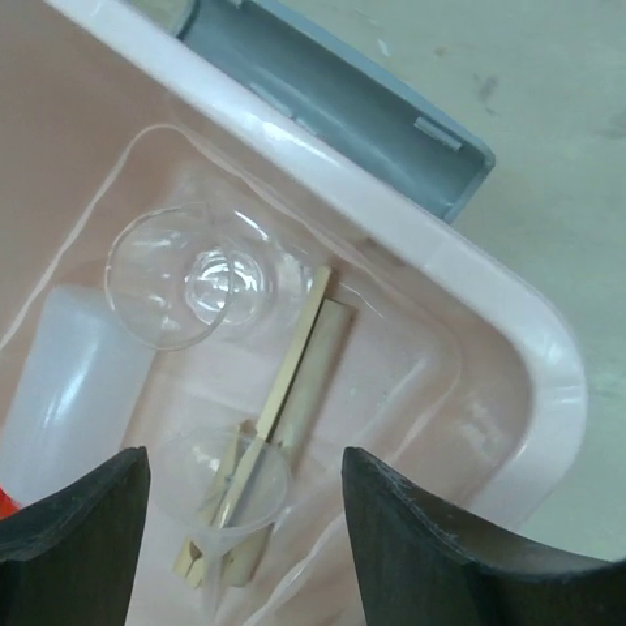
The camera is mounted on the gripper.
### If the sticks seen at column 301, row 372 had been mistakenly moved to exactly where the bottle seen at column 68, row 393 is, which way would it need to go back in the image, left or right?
right

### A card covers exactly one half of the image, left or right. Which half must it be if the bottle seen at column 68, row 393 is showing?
right

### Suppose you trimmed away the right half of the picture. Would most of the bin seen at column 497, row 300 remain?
no

